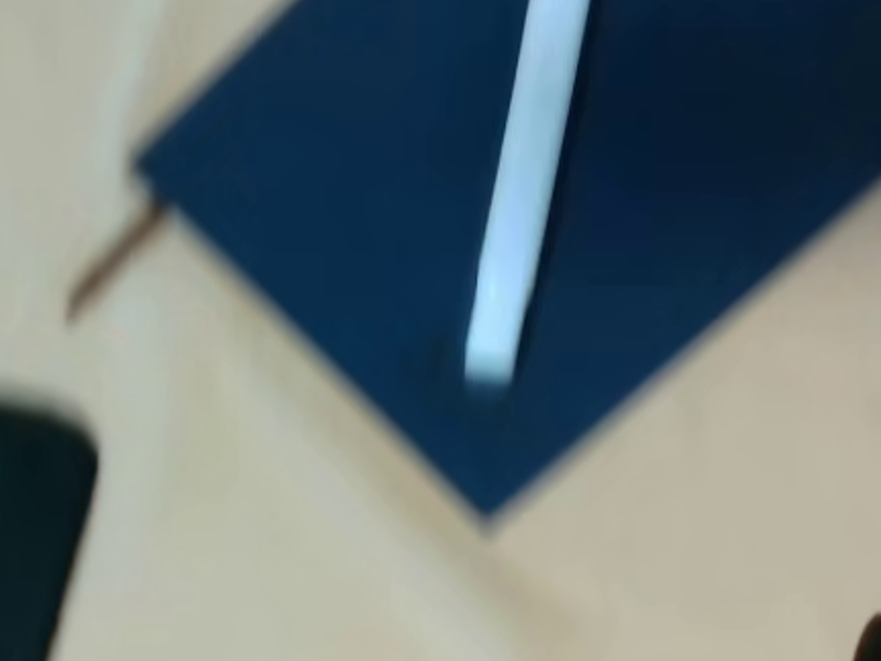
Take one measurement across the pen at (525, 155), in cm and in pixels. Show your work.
Actual size ~ 1.6 cm
Edge pixels: (501, 151), (557, 161)
Size in pixels = sqrt((557 - 501)**2 + (161 - 151)**2) = 57 px
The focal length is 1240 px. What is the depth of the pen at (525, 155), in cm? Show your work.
Depth = focal length * actual size / size in pixels = 1240 * 1.6 / 57 = 34.8 cm
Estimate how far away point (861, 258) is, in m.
0.35
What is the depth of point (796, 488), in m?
0.36
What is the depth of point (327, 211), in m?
0.37
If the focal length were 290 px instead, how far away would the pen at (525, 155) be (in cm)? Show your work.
Depth = focal length * actual size / size in pixels = 290 * 1.6 / 57 = 8.1 cm
